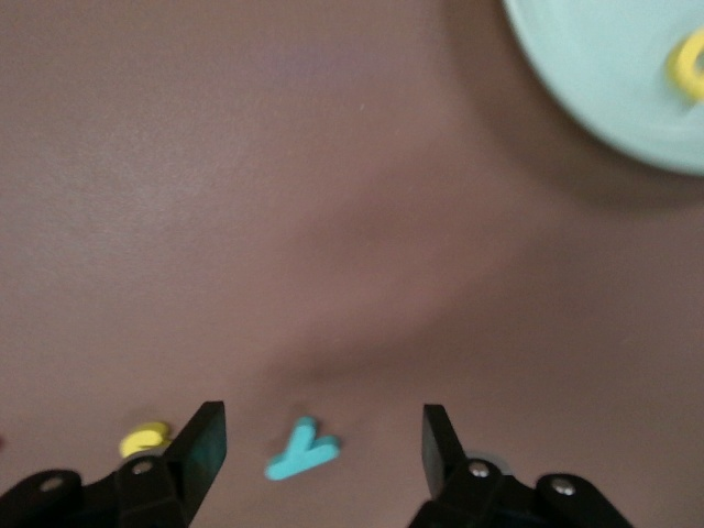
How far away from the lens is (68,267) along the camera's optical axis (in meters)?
0.189

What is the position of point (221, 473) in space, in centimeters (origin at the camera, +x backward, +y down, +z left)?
(-20.9, 10.3, 6.6)

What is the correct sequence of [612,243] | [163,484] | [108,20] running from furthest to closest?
[612,243], [108,20], [163,484]

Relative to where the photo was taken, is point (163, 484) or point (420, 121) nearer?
point (163, 484)

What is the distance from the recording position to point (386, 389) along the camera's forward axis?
0.672 ft

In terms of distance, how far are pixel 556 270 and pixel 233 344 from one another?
15.4 cm

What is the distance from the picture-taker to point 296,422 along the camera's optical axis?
0.674 feet

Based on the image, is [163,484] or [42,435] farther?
[42,435]

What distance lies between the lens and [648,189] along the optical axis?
193mm

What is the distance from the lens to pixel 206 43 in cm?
17.6

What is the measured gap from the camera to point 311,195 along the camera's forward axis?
7.41 inches

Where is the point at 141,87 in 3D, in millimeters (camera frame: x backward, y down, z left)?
(-178, -75, 90)

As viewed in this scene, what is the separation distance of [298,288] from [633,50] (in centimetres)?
17.5

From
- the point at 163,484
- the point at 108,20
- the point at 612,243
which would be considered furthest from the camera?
the point at 612,243

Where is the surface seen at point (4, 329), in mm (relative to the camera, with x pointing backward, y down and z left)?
(-193, 29, 160)

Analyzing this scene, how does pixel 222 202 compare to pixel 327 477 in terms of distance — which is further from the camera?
pixel 327 477

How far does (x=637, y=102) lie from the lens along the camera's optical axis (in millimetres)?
180

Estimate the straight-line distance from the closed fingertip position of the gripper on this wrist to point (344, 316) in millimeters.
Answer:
50

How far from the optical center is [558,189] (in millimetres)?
191

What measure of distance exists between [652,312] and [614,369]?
3.3 centimetres

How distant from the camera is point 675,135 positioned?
0.179 meters

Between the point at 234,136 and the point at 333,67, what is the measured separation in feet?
0.169

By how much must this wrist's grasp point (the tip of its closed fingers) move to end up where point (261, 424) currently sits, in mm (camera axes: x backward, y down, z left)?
(-42, 17, 34)

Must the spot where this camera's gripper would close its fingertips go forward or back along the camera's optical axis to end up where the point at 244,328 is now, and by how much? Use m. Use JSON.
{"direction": "forward", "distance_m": 0.034}

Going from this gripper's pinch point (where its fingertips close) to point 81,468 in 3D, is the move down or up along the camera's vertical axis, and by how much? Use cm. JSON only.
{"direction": "down", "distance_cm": 3.9}

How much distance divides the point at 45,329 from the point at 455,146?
204 mm

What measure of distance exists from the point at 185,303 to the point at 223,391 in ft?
0.150
